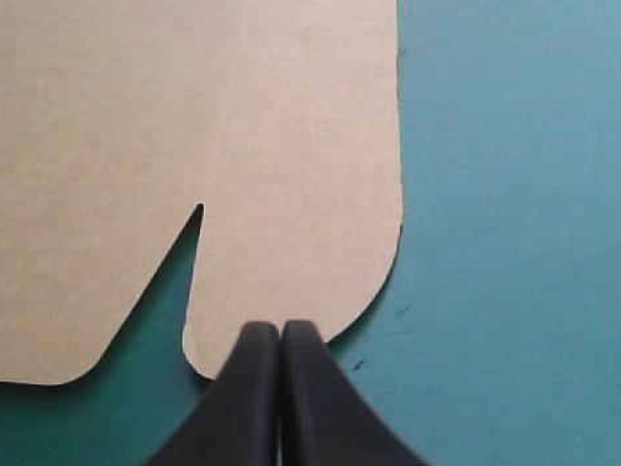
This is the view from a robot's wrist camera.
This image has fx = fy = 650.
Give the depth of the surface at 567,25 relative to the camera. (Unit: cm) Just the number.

41.1

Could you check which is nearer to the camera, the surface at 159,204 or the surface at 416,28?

surface at 159,204

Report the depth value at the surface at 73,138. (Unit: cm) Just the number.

35.6

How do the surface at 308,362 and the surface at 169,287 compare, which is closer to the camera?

surface at 308,362

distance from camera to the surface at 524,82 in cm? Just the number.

38.0

